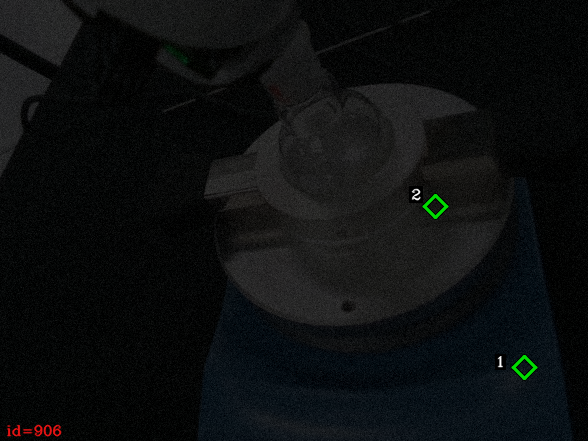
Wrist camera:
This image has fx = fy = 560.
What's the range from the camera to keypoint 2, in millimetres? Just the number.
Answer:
252
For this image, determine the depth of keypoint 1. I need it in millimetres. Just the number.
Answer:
236
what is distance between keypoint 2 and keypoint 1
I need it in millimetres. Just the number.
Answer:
77
